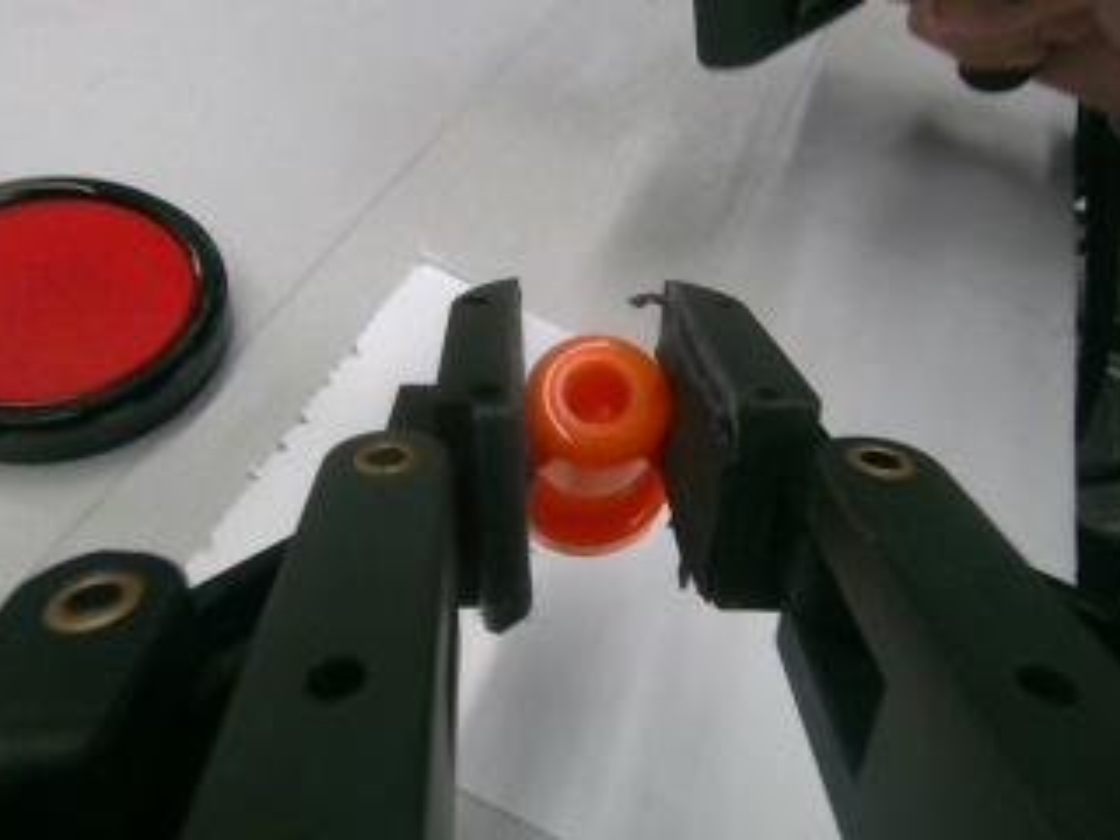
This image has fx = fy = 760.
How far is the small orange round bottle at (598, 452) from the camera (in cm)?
10.2
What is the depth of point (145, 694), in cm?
5.0
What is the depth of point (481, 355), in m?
0.08
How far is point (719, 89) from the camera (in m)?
0.27
